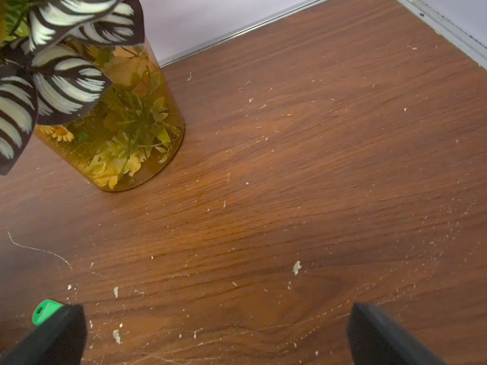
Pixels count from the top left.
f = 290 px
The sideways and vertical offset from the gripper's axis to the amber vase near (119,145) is 96 millimetres left and 39 millimetres down.
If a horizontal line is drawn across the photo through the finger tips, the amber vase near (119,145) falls above it.
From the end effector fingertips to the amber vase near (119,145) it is 244 millimetres.
